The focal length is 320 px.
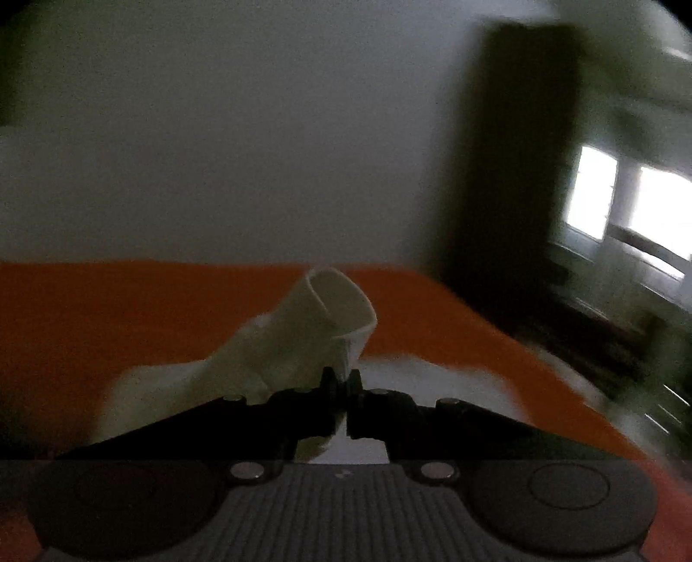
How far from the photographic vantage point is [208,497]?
0.049 metres

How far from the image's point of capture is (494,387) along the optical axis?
486 millimetres

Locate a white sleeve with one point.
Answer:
(329, 316)

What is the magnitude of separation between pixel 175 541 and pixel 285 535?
0.065 ft

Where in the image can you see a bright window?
(659, 209)

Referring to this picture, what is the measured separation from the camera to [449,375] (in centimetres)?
50.5

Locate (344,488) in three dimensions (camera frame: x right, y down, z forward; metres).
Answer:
(-0.001, 0.039, 0.055)

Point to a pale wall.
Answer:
(260,151)

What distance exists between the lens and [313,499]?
0.052 meters

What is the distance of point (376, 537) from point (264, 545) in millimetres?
19

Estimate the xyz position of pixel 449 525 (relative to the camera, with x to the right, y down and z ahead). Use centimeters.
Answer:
(1.8, 4.2, 4.4)

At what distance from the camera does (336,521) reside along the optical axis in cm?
4.7

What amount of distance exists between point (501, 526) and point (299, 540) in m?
0.036

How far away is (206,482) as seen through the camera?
5.3 cm

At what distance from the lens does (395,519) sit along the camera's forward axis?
0.153 ft

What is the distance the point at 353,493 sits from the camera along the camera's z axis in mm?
53

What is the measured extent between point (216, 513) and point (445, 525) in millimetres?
42
